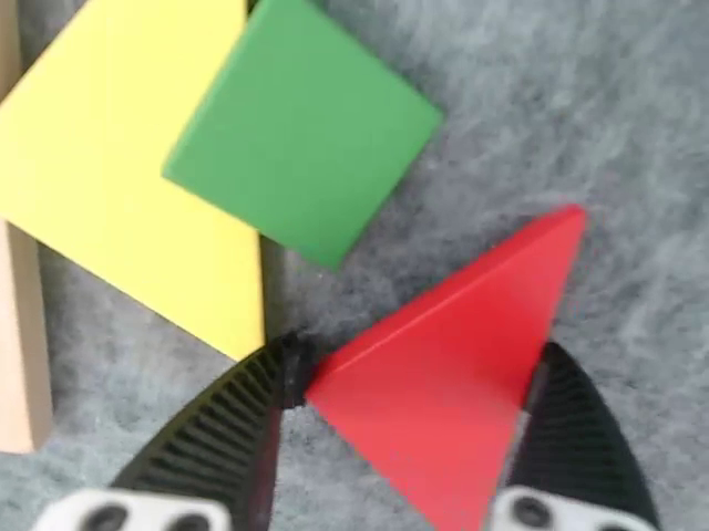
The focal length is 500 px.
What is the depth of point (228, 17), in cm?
8.2
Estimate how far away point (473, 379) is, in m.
0.109
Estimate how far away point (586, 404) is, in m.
0.096
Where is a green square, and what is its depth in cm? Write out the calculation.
Location: (305, 126)
Opposite edges: (216, 76), (397, 183)
Size in the image = sqrt((397 - 216)^2 + (183 - 76)^2) = 210 px
True size: about 3.6 cm
Distance from the camera = focal length * true size / size in the image = 500 * 3.6 / 210 = 8.6 cm
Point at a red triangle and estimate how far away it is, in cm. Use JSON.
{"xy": [443, 333], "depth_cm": 10.2}
